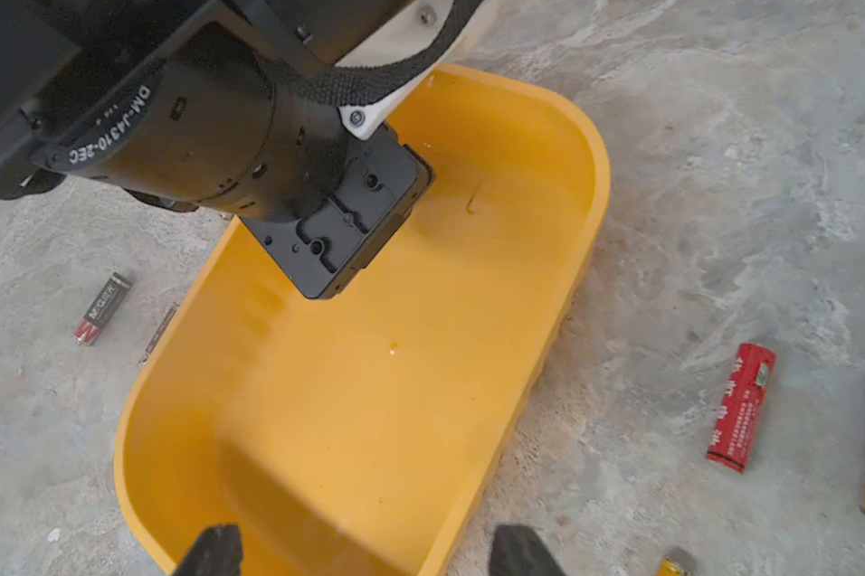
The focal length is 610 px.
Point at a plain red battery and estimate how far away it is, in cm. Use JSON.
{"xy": [755, 365], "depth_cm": 24.8}
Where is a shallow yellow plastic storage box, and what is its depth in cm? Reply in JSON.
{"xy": [320, 426], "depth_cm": 32.3}
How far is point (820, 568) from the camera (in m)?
0.224
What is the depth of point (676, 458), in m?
0.256
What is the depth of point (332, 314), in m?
0.349
